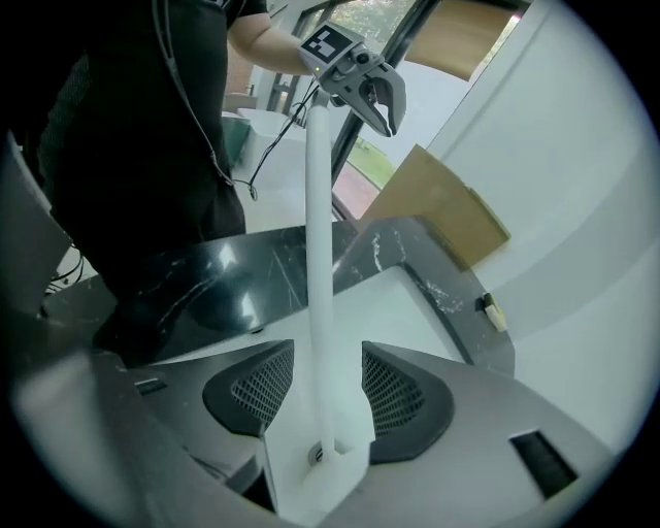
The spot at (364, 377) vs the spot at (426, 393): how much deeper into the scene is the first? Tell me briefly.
That's about 0.049 m.
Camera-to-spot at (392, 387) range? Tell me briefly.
I'd estimate 0.070 m.
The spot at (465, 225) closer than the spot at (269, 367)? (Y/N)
N.
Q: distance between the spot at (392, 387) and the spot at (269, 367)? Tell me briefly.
0.070 m
